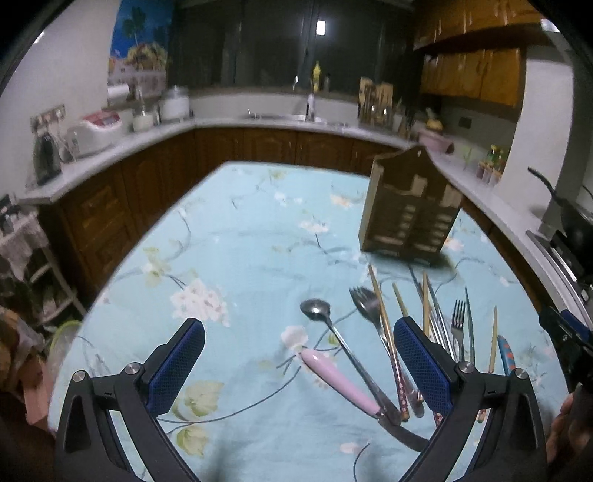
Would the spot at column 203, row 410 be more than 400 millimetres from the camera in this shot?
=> No.
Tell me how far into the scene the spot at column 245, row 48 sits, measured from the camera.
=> About 1463 millimetres.
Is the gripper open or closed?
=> The gripper is open.
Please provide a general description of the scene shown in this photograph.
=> The photograph shows a kitchen with a table covered by a light blue floral cloth, on which lie assorted utensils, including a knife with a pink handle, spoons, forks and chopsticks, near a brown slatted container. Behind the table, a pale countertop with dark wooden cabinets curves around the room beneath a dark window. Two black gripper fingers with blue pads appear in the foreground.
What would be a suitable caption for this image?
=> Assorted cutlery on a floral kitchen tablecloth
